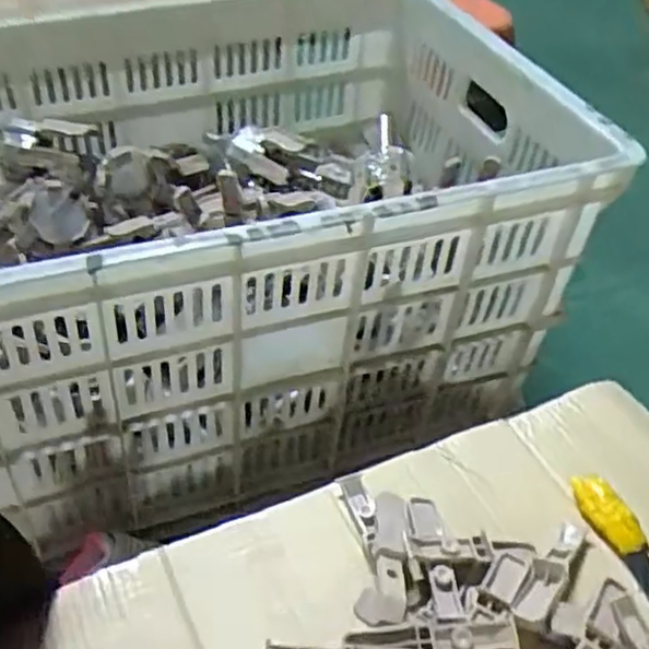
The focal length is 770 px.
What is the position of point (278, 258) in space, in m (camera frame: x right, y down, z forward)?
(-0.038, -0.054, 0.625)

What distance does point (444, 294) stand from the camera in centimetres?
75.9

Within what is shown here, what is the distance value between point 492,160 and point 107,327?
1.679ft

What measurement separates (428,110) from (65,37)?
1.578 feet

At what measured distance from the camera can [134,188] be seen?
0.89 metres

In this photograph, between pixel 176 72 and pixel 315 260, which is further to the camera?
pixel 176 72

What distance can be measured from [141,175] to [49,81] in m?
0.16

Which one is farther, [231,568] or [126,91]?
[126,91]

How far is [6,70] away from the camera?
2.808 ft

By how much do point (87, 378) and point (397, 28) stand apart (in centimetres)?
70.6

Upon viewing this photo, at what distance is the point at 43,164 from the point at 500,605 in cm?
66.8

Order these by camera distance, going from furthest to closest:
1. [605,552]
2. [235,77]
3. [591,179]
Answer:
1. [235,77]
2. [591,179]
3. [605,552]

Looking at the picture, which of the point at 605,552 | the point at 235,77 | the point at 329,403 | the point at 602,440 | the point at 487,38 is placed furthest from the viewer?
the point at 235,77

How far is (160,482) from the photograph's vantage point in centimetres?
80.2

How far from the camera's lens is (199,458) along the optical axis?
787 mm

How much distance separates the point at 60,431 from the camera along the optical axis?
2.183ft

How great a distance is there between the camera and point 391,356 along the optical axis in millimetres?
796

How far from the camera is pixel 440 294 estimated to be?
0.76 meters

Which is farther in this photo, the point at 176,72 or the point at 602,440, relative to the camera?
the point at 176,72

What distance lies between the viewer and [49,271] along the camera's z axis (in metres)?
0.55

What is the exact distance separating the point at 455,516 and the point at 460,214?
262 mm

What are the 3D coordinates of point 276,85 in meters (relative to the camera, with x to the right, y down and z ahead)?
(-0.063, -0.316, 1.018)

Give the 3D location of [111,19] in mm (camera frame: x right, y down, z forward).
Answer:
(-234, -337, 837)
